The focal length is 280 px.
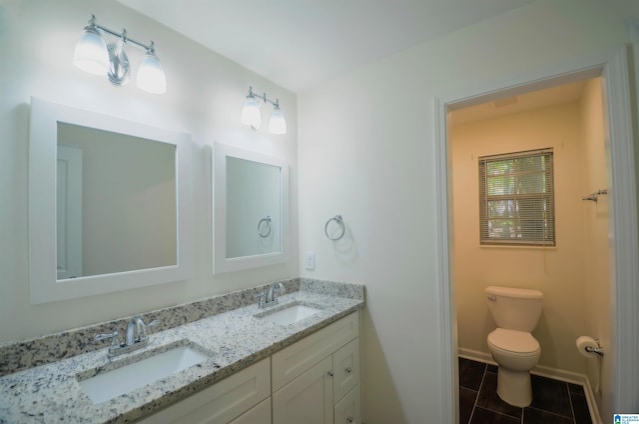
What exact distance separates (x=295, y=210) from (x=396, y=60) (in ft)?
3.95

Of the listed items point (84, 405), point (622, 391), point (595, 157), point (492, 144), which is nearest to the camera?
point (84, 405)

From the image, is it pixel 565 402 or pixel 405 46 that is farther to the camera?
pixel 565 402

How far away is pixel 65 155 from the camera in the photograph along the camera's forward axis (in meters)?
1.11

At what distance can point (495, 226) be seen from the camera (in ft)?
8.84

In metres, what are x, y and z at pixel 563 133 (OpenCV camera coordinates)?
(2.09, -0.67, 2.39)

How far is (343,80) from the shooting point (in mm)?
1932

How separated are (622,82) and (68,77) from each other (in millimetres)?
2247

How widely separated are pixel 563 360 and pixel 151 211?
3328 mm

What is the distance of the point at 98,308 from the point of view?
1.17 metres

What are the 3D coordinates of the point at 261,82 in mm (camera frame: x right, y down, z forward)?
(-396, -877, 1896)

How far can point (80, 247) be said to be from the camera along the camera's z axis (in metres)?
1.14

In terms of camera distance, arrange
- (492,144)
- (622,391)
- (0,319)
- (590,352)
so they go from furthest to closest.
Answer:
(492,144)
(590,352)
(622,391)
(0,319)

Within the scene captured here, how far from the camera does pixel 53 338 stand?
3.40 feet

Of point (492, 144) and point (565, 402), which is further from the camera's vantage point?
point (492, 144)

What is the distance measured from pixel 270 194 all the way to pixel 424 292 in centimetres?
117

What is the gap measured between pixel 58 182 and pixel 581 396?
11.7 feet

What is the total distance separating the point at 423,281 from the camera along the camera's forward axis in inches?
63.2

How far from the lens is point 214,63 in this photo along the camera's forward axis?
1.62 m

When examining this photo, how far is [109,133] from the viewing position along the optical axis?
1.22 meters

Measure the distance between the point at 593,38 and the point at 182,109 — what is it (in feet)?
6.36

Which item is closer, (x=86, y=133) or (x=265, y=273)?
(x=86, y=133)

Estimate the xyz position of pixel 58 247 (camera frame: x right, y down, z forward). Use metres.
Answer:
(-1.01, 0.14, 1.08)
